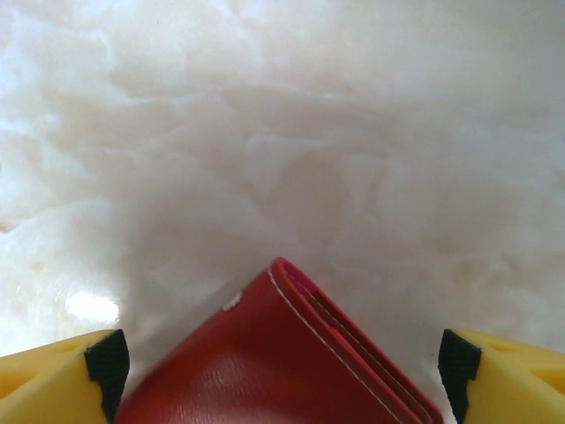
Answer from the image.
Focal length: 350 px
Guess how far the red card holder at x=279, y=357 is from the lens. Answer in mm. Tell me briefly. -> The camera is separated from the red card holder at x=279, y=357 by 87 millimetres.
